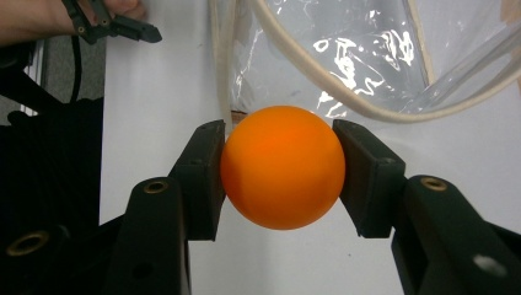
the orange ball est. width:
4.3cm
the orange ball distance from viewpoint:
8.5cm
